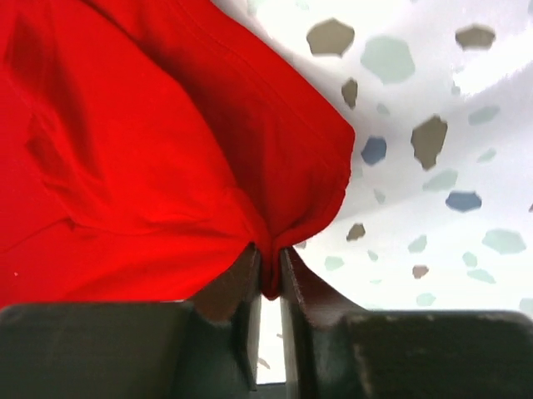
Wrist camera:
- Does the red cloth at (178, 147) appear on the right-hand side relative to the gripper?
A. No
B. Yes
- A
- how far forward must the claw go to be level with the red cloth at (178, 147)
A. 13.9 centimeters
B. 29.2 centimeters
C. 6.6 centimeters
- C
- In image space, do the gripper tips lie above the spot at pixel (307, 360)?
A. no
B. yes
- B
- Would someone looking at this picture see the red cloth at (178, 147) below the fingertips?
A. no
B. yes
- A
